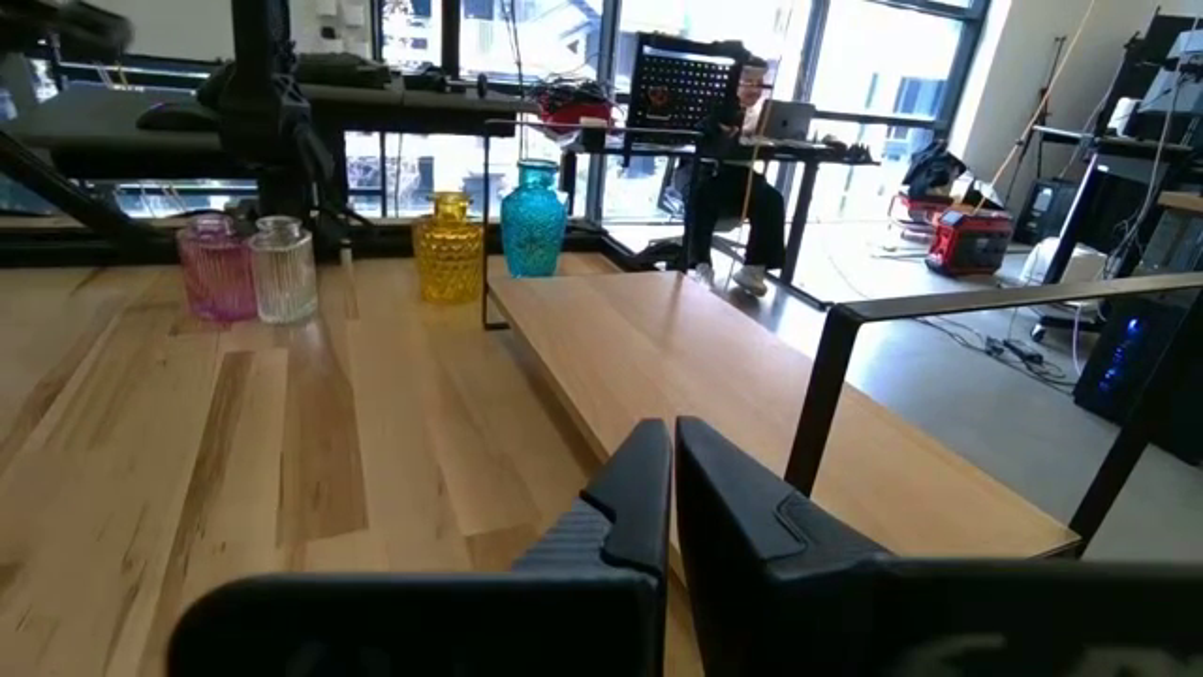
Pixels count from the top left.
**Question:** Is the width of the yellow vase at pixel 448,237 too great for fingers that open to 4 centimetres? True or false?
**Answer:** True

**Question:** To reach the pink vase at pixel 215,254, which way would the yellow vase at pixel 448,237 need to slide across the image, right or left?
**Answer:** left

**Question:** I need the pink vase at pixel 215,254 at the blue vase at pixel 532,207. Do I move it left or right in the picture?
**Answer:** right

